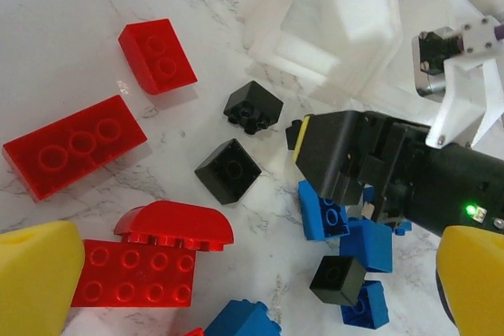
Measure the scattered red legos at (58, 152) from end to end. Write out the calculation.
Actual span: about 6.4 cm
Edges: (18, 175), (130, 112)
Apparent span = sqrt((130 - 18)^2 + (175 - 112)^2) = 129 px
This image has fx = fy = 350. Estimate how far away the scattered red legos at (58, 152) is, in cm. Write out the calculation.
Distance from the camera = focal length * actual span / apparent span = 350 * 6.4 / 129 = 17.4 cm
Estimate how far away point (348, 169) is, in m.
0.220
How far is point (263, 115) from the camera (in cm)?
26.0
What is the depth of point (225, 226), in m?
0.214
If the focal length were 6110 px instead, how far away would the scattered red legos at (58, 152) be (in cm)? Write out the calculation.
Distance from the camera = focal length * actual span / apparent span = 6110 * 6.4 / 129 = 303.1 cm
